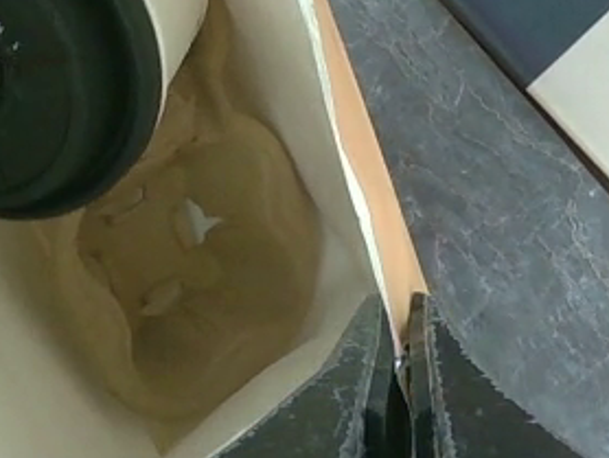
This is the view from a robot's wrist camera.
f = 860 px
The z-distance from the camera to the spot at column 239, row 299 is 34 centimetres.
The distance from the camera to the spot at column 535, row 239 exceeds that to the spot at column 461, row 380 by 27 centimetres.
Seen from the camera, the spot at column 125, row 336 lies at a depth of 30 centimetres.
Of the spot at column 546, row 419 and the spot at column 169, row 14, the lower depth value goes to the spot at column 546, row 419.
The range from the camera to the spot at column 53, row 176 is 21 centimetres.
